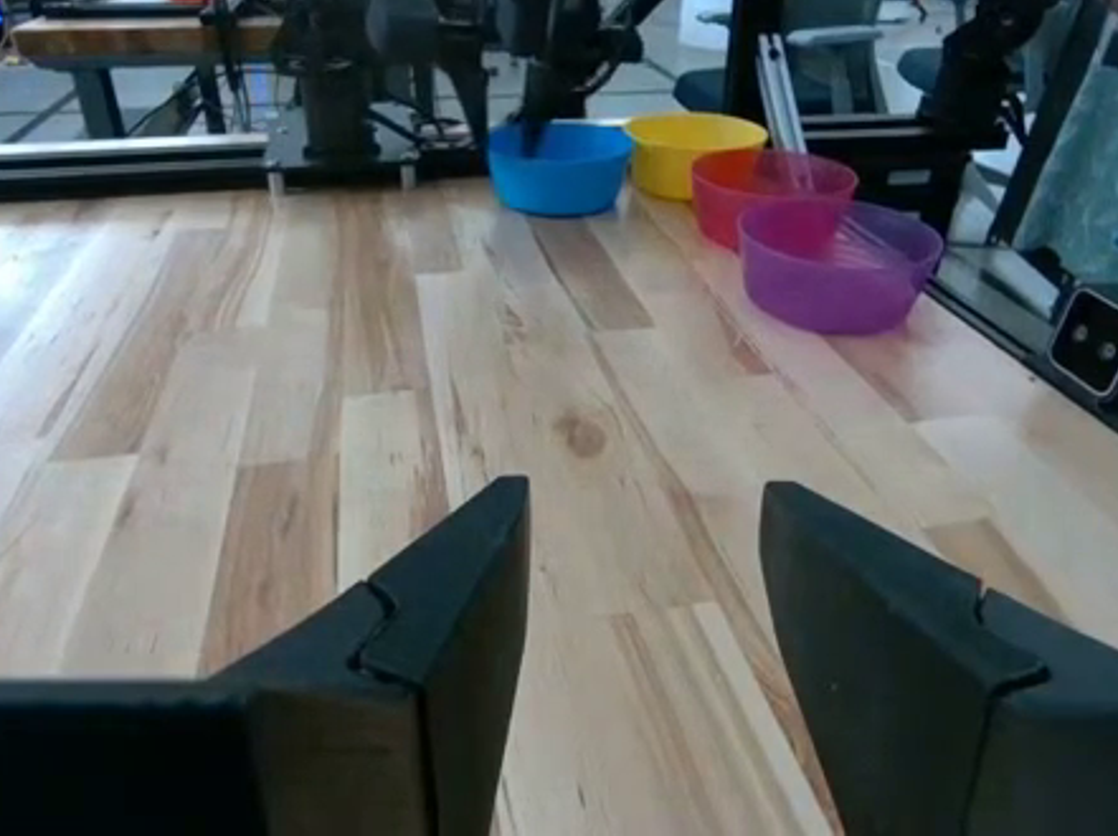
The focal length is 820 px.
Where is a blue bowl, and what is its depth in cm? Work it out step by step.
Pixel: (561, 186)
Edge pixels: (490, 169), (624, 169)
Size in the image = 624 - 490 = 134 px
True size: about 10.5 cm
Depth = focal length * true size / size in the image = 820 * 10.5 / 134 = 64.3 cm
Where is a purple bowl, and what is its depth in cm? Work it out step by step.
Pixel: (860, 279)
Edge pixels: (744, 266), (936, 266)
Size in the image = 936 - 744 = 192 px
True size: about 10.7 cm
Depth = focal length * true size / size in the image = 820 * 10.7 / 192 = 45.7 cm
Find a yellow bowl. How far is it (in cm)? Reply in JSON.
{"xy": [662, 150], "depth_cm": 65.6}
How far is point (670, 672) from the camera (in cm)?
27.0
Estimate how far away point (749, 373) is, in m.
0.437
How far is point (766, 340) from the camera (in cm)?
46.9
